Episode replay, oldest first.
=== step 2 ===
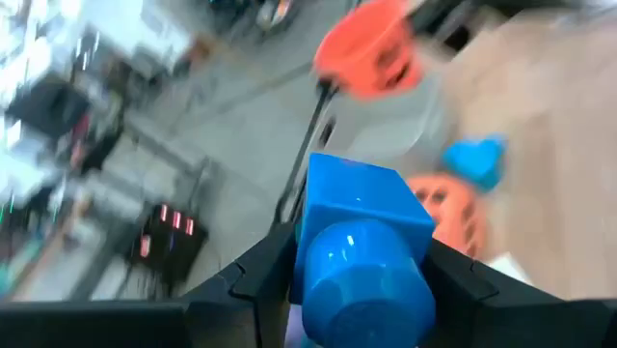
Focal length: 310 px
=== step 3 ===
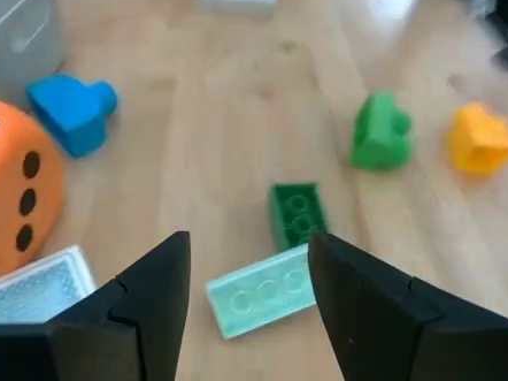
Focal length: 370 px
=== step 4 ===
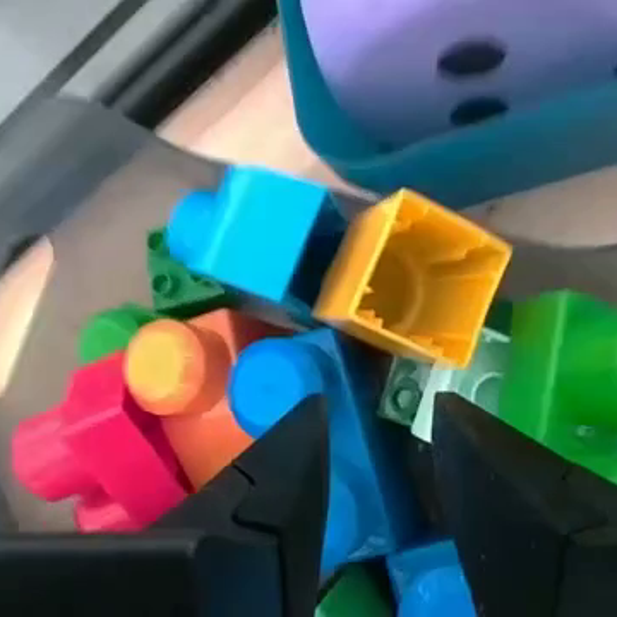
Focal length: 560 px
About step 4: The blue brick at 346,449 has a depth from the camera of 0.13m.
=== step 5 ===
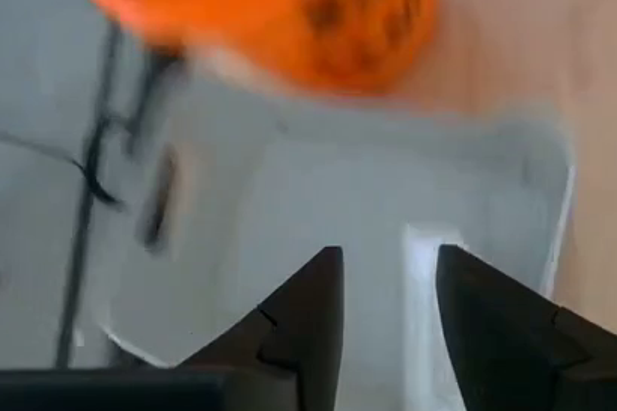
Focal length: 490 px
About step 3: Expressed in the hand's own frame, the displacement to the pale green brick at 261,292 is 0.02m right, 0.07m down and 0.07m forward.
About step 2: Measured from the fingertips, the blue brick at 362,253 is 0.05m away.
